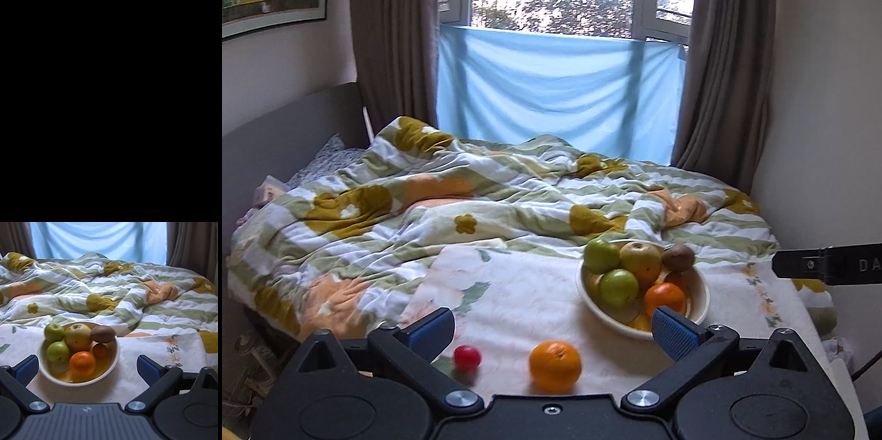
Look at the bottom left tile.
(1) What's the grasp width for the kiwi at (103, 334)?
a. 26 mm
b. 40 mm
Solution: b.
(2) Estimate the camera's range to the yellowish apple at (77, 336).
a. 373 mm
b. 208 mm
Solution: a.
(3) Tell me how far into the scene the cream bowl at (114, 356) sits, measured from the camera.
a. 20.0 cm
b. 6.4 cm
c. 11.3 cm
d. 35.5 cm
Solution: d.
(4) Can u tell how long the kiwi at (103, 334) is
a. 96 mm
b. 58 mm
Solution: b.
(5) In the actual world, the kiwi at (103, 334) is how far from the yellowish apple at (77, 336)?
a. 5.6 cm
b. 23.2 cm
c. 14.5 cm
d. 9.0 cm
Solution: a.
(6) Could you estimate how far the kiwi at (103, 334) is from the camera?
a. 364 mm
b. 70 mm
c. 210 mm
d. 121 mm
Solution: a.
